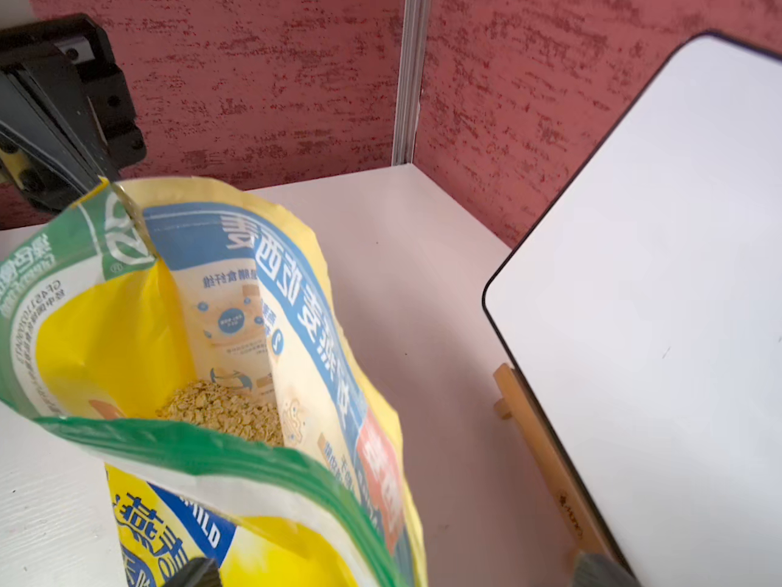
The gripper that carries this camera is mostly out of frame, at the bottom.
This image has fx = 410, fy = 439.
[INFO] the small wooden stand @ (518,405) lateral position vs fingertips: Right by 4.8 inches
[INFO] estimated depth of the small wooden stand @ (518,405): 15.9 inches
